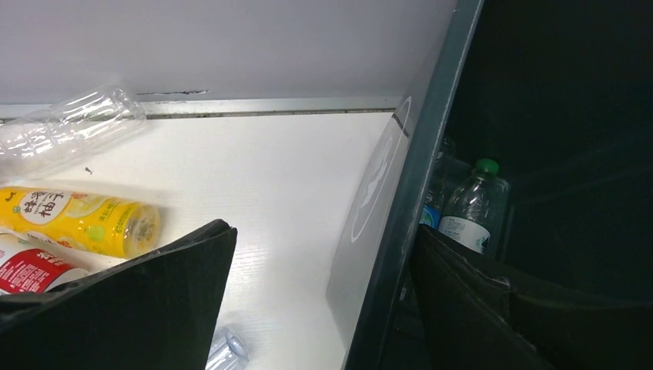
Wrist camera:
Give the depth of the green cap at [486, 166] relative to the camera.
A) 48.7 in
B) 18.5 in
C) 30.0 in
B
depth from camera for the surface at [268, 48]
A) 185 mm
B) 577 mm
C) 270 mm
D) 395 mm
D
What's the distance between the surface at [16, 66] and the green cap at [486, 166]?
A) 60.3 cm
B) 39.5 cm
A
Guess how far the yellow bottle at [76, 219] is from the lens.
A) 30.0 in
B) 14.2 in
B
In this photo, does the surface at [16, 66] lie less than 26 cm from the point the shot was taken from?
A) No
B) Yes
A
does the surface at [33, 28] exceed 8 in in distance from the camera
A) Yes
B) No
A
